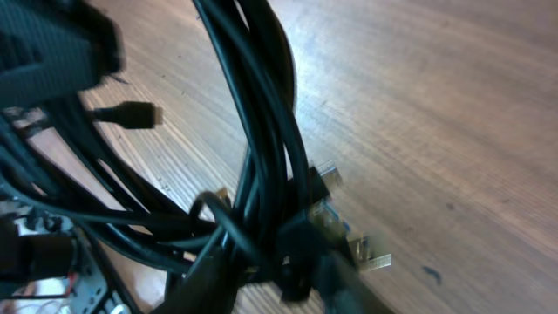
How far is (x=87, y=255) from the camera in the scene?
0.400 meters

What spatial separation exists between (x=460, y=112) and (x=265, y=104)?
0.256 metres

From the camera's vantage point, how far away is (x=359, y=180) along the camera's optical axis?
29.3 centimetres

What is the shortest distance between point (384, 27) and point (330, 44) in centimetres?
6.2

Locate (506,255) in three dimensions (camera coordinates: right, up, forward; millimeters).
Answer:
(192, -83, 232)

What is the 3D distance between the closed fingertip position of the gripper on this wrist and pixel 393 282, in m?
0.217

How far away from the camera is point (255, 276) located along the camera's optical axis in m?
0.094

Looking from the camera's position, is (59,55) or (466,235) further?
(466,235)

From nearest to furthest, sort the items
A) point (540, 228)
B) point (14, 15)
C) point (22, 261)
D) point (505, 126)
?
1. point (14, 15)
2. point (540, 228)
3. point (505, 126)
4. point (22, 261)

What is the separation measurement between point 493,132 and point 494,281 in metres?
0.128

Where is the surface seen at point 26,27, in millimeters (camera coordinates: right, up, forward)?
(-63, 32, 71)

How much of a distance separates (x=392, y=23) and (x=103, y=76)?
31.7 centimetres

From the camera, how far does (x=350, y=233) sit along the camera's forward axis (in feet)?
0.939

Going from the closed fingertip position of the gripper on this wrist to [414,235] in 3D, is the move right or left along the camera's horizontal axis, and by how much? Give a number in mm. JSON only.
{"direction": "right", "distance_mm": 130}

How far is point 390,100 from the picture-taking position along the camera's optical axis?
297 mm

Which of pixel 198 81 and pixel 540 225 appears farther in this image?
pixel 198 81

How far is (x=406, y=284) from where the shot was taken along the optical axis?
0.257m

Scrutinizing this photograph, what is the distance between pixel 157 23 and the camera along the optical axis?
484 mm

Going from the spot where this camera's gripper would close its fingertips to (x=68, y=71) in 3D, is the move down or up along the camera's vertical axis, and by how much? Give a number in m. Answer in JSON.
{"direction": "up", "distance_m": 0.058}

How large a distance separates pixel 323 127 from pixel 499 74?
17.1cm

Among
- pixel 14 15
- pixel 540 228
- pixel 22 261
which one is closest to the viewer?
pixel 14 15

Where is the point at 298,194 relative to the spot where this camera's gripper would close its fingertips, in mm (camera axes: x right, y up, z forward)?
(8, 22, 1)

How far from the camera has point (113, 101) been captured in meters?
0.490

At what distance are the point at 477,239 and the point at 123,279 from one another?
435 mm

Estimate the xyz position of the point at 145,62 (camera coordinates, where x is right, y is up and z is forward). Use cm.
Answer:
(-22.2, 15.9, 47.6)

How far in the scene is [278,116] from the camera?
86mm

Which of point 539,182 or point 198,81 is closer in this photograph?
point 539,182
